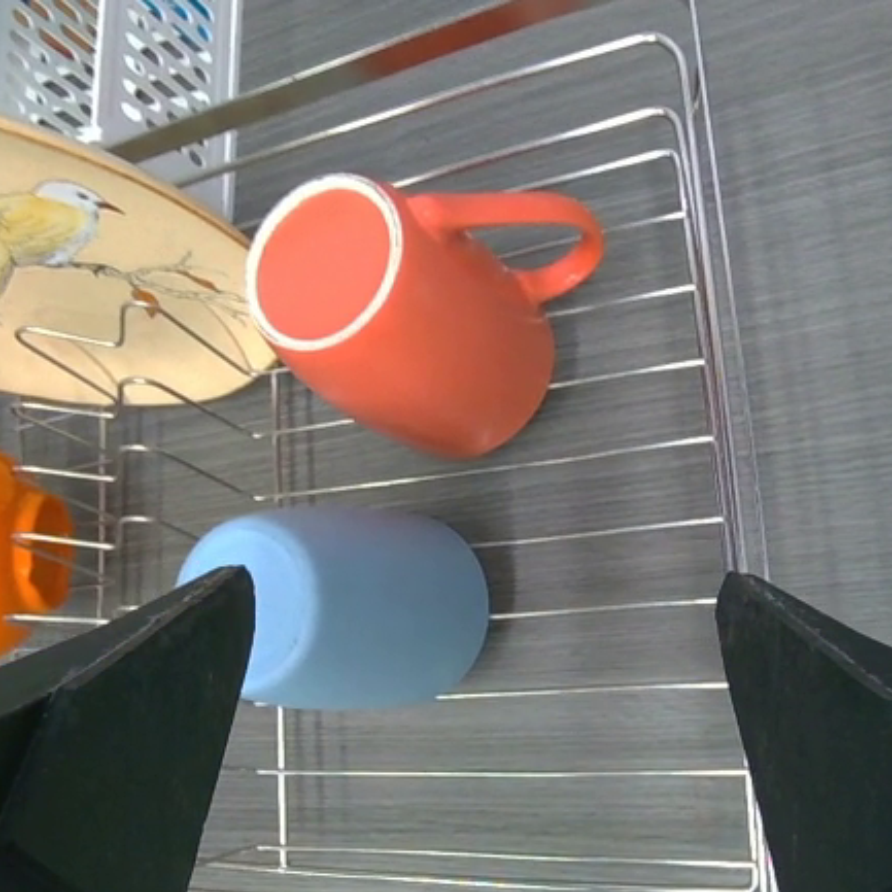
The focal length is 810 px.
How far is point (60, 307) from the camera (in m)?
0.345
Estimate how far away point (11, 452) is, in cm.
46.6
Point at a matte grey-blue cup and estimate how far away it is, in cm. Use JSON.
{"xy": [371, 598], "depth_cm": 24.4}
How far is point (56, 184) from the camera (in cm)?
27.5
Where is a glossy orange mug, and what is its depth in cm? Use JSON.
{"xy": [390, 310], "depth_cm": 23.4}
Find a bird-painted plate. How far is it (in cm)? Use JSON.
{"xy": [9, 258], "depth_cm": 31.6}
